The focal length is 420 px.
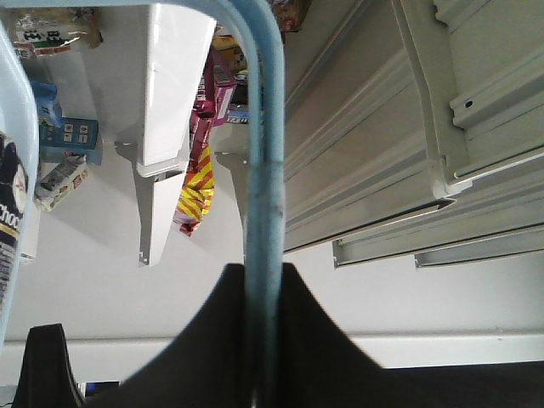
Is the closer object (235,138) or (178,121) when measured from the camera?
(178,121)

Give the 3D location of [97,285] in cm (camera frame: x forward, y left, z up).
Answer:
(125.2, 48.8, -28.8)

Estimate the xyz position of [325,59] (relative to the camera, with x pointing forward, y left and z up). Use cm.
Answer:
(75.3, -11.5, 23.0)

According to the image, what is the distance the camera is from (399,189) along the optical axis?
0.53 metres

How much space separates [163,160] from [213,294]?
10.47 inches

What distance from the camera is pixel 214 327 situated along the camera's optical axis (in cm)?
8.4

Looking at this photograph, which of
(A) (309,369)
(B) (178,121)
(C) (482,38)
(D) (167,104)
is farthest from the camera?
(C) (482,38)

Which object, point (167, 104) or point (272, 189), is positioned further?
point (167, 104)

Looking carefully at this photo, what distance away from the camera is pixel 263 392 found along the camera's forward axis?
0.09 metres

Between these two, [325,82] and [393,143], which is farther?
[325,82]

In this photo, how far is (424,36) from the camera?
1.474 ft

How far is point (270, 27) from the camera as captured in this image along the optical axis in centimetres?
9.9

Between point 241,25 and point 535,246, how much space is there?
3.832 feet

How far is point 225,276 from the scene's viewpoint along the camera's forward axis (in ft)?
0.35

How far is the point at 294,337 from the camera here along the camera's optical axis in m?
0.08

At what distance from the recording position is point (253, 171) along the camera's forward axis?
4.06 inches

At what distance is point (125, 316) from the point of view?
1.33m

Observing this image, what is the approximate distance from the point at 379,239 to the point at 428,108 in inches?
29.14

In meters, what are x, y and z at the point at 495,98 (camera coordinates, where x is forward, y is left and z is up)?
(0.382, -0.212, 0.082)

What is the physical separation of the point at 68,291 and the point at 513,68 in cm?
123.1

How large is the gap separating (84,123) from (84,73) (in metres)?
0.22

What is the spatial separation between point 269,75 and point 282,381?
67 millimetres

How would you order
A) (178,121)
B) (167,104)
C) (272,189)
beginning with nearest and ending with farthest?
(272,189) → (167,104) → (178,121)
